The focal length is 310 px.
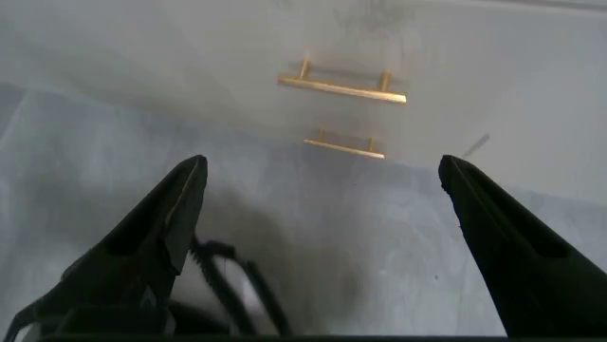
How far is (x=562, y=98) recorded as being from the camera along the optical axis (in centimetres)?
32.9

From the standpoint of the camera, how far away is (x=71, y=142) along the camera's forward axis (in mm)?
858

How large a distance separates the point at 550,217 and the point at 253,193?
64.1 centimetres

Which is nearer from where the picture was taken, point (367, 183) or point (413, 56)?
point (413, 56)

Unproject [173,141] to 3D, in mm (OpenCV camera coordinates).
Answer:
(-332, -76, 798)

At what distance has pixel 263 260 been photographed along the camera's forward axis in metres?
0.72

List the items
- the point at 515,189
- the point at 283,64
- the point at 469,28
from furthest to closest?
the point at 515,189 > the point at 283,64 > the point at 469,28

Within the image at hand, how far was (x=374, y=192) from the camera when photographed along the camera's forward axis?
700mm

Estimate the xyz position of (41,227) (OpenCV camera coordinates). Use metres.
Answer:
(-0.696, 0.151, 0.822)

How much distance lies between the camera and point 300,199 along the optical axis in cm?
71.2

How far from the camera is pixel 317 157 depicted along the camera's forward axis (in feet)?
2.42

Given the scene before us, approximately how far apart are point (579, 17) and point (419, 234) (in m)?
0.50

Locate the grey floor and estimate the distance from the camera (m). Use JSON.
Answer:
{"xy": [379, 237], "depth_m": 0.672}

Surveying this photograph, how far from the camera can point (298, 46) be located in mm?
345

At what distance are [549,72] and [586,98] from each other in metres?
0.07

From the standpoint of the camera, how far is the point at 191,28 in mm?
360

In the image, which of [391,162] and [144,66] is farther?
[391,162]

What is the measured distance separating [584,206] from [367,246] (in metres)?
0.46
